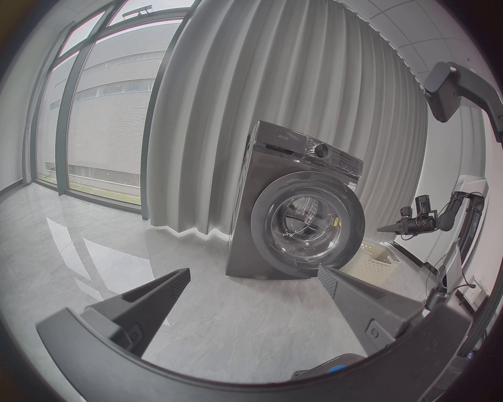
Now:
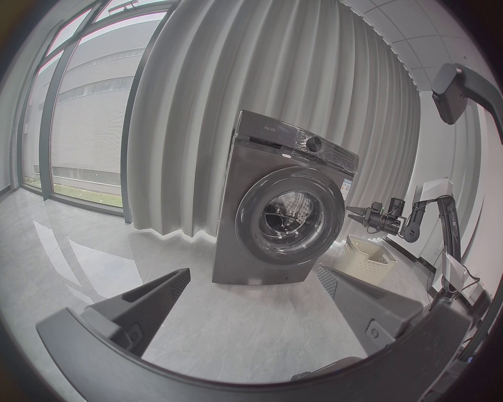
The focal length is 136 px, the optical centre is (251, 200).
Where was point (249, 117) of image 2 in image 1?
[265, 127]
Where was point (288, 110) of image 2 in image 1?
[299, 118]
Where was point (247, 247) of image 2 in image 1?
[260, 241]
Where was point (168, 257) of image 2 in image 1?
[184, 251]
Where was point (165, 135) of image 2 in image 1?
[185, 139]
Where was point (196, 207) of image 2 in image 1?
[212, 206]
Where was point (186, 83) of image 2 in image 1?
[205, 91]
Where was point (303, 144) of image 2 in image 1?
[312, 151]
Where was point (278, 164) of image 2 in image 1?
[290, 168]
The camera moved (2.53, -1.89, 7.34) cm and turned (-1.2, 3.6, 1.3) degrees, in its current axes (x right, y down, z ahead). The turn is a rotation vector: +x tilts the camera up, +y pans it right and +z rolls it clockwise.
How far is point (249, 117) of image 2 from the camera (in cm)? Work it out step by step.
Same point in image 1: (265, 127)
Lens distortion: too large to triangulate
Depth: about 41.2 cm
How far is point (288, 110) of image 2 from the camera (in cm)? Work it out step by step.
Same point in image 1: (299, 118)
Lens distortion: too large to triangulate
Depth: about 83.2 cm
